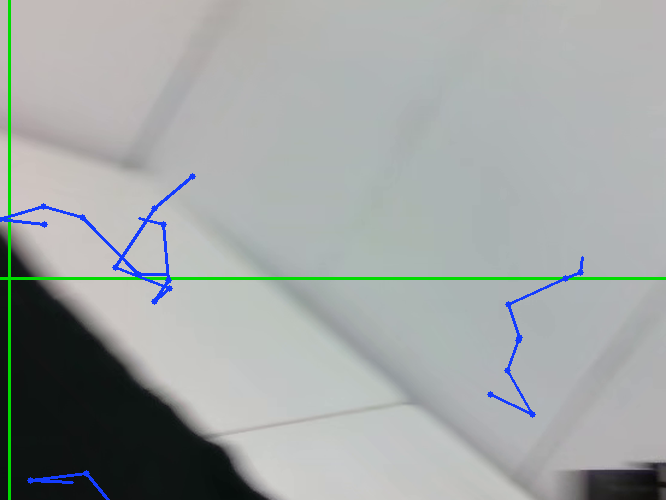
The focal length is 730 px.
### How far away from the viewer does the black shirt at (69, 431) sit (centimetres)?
46.8 cm, roughly.

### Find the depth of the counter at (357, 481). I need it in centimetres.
Around 63.1 cm.

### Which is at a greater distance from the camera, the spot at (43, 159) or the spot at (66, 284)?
The spot at (43, 159) is further away.

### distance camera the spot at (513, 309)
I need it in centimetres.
The spot at (513, 309) sits about 90.3 cm away.

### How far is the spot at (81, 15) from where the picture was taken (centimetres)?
It's 95.5 cm away.

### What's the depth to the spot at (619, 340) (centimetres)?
Around 84.2 cm.

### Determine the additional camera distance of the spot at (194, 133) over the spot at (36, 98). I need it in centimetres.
By about 16.9 cm.

